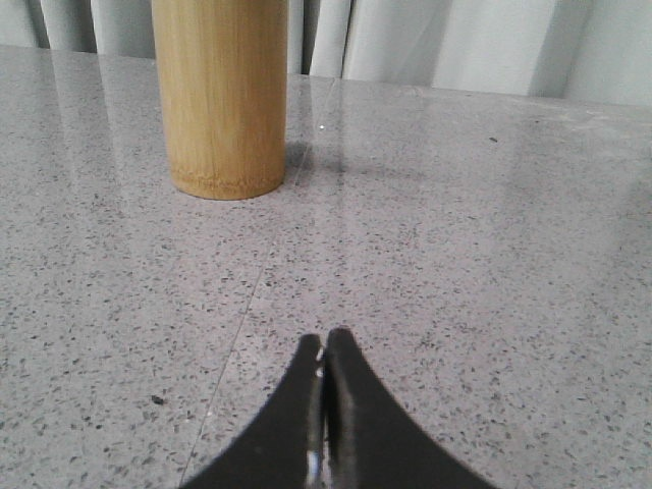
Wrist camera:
distance left right from fingers to the bamboo cup at <220, 48>? I need it in millimetres. Format: JSON Use signs: + is right. -> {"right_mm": -58}
how far do I still have to push forward to be even with the bamboo cup at <220, 48>
I need it in millimetres. Format: JSON -> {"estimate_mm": 197}
Up or down, going by the wrist camera, to point the end effector at the bamboo cup at <220, 48>? Format: JSON -> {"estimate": "up"}
